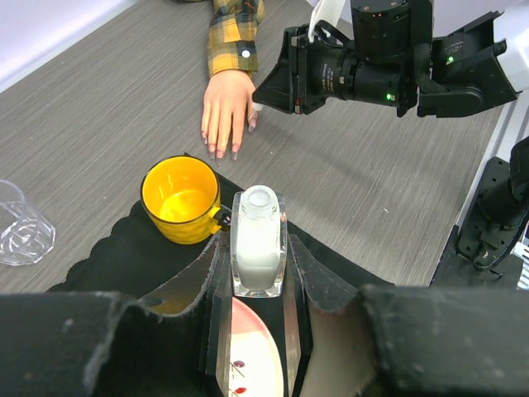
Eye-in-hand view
To make the centring error on the yellow cup worse, should the camera be rotated left or right?
Answer:
right
Would the left arm have the shorter reach to the yellow cup, if arms stood at the photo's left and right edges?
Answer:
yes
